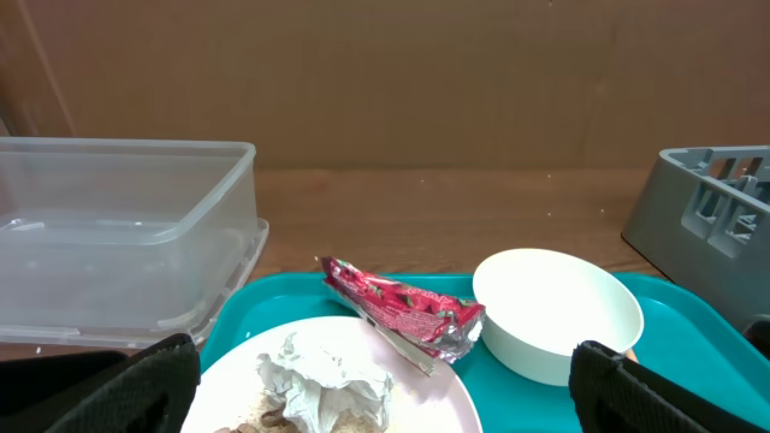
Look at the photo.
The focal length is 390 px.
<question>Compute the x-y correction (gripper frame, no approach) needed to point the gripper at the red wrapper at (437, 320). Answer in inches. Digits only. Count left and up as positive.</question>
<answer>-1.4, -4.0</answer>
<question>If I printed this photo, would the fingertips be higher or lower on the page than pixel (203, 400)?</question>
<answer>higher</answer>
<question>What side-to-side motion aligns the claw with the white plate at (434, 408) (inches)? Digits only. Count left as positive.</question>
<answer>-1.3</answer>
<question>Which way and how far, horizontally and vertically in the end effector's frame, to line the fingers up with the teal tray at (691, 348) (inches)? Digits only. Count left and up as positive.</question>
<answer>-9.5, -6.1</answer>
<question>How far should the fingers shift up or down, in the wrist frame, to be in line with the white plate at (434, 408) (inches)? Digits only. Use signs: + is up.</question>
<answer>-5.9</answer>
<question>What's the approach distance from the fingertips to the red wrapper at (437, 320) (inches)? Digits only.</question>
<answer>5.1</answer>
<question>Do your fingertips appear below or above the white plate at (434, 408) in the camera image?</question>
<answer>above</answer>
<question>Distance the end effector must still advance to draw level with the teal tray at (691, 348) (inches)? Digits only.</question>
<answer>6.2</answer>
